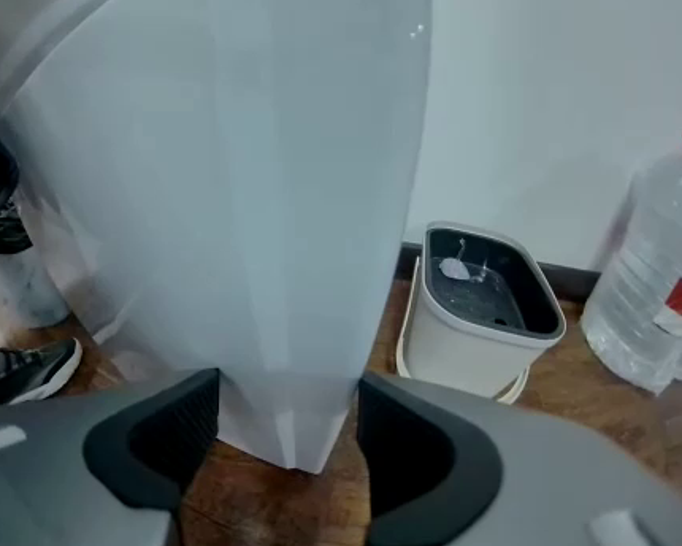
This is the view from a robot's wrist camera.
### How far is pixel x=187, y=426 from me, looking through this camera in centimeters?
5.9 cm

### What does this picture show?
It shows a gripper's jaws on either side of the lower end of a large pale object, with a white container and a clear plastic bottle by the wall on the right.

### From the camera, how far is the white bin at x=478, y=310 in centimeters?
31.3 cm

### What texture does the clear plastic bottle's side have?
It has horizontal ridges running around it.

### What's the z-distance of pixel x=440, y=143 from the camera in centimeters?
37.7 cm

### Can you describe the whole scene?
A gripper with two grey and black jaws reaches toward a large, pale, smooth object that fills much of the view above a brown floor. To the right, a white container with a dark inside stands by a white wall, next to a large clear plastic bottle. On the left, part of a dark shoe with a white sole can be seen.

